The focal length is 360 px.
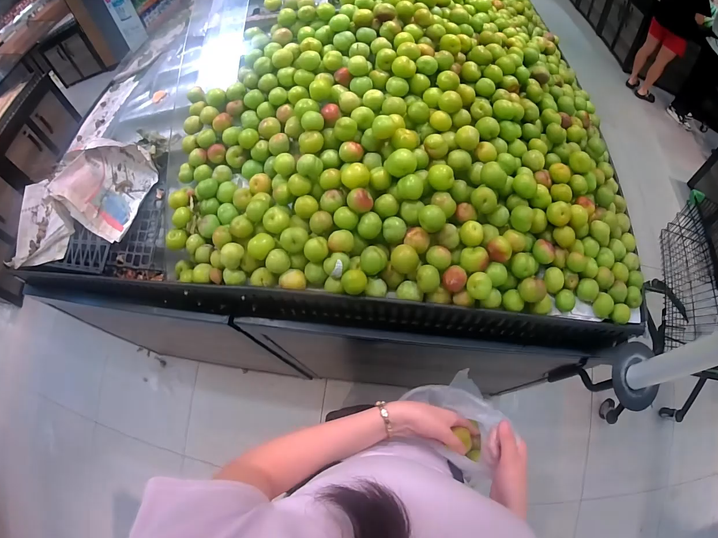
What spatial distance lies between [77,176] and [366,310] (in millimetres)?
718

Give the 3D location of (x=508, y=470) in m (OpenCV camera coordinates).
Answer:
(0.174, 0.224, 0.329)

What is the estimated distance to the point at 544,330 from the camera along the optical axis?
553mm

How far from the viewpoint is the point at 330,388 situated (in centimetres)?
132.1

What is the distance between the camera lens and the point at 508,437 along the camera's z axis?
13.95 inches

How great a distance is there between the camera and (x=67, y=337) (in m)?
1.38

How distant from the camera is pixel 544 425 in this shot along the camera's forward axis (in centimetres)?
115.3

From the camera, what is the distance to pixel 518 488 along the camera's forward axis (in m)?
0.32

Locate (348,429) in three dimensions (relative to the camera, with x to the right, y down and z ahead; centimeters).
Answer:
(-1.2, 19.6, 40.4)

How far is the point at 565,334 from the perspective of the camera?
21.84 inches

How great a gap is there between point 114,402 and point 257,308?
48.47 inches

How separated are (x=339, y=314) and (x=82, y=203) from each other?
1.985 ft

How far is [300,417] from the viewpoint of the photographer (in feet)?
4.29

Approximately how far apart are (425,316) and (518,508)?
33.2 centimetres

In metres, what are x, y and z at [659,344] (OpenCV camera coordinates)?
(1.039, 0.222, 0.875)

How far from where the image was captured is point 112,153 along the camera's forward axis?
2.145 feet
